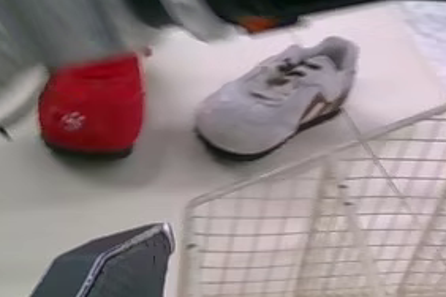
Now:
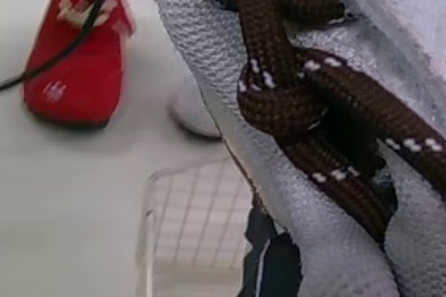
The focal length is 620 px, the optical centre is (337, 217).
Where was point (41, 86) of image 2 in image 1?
[58, 118]
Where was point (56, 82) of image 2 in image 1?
[72, 113]
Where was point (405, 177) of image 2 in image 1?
moved
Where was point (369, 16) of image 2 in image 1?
moved
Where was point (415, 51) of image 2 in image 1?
moved
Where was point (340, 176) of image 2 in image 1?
moved
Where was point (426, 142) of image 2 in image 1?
moved
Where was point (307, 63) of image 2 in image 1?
moved
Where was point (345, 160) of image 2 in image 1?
moved
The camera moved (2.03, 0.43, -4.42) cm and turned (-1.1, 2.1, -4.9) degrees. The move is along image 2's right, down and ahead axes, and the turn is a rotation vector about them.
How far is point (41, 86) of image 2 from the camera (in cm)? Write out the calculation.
Match in image 1: (58, 118)
Lens distortion: small
Corrected for the turn = (58, 118) rotated by (1.1, -2.1, 4.9) degrees = (39, 79)
Parallax in y = 79 - 86 = -7 px, too small to triangulate
Estimated depth ≈ 46.4 cm
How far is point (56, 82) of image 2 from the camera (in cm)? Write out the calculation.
Match in image 1: (72, 113)
Lens distortion: small
Corrected for the turn = (72, 113) rotated by (1.1, -2.1, 4.9) degrees = (54, 75)
Parallax in y = 75 - 82 = -7 px, too small to triangulate
Estimated depth ≈ 46.6 cm
